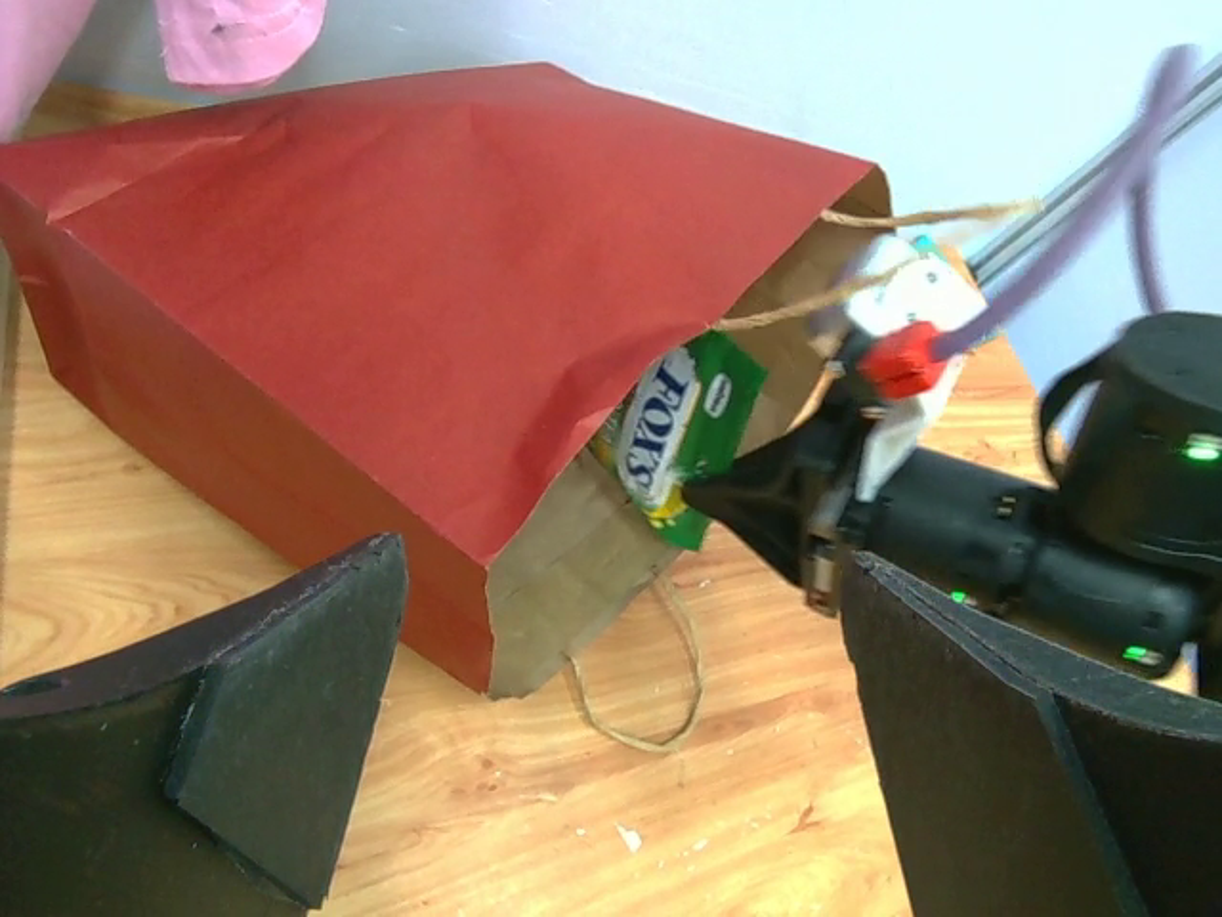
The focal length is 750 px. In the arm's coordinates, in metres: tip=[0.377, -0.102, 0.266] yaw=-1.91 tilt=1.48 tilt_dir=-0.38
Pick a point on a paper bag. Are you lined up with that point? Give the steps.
Paper bag: pixel (367, 306)
Going straight down, the gripper lands at: (377, 782)
Offset right in the picture ≈ -0.060 m
Offset up in the picture ≈ 0.121 m
Picture right, in the arm's axes = (cos(yaw), sin(yaw)) = (cos(-1.91), sin(-1.91)) = (-0.333, -0.943)
Picture up, in the arm's axes = (-sin(yaw), cos(yaw)) = (0.943, -0.333)
Move = offset right · picture right + offset up · picture up = -0.060 · (-0.333, -0.943) + 0.121 · (0.943, -0.333) = (0.134, 0.016) m
Target = tip + move = (0.377, -0.102) + (0.134, 0.016) = (0.511, -0.086) m
Distance to move = √(0.134² + 0.016²) = 0.135 m
Lined up (within 0.02 m)? 0.135 ≥ 0.02, so no
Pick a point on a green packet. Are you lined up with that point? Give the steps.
Green packet: pixel (676, 430)
Going straight down, the gripper lands at: (377, 782)
Offset right in the picture ≈ 0.093 m
Offset up in the picture ≈ 0.155 m
Picture right, in the arm's axes = (cos(yaw), sin(yaw)) = (cos(-1.91), sin(-1.91)) = (-0.333, -0.943)
Picture up, in the arm's axes = (-sin(yaw), cos(yaw)) = (0.943, -0.333)
Move = offset right · picture right + offset up · picture up = 0.093 · (-0.333, -0.943) + 0.155 · (0.943, -0.333) = (0.115, -0.139) m
Target = tip + move = (0.377, -0.102) + (0.115, -0.139) = (0.492, -0.241) m
Distance to move = √(0.115² + (-0.139)²) = 0.180 m
Lined up (within 0.02 m)? 0.180 ≥ 0.02, so no
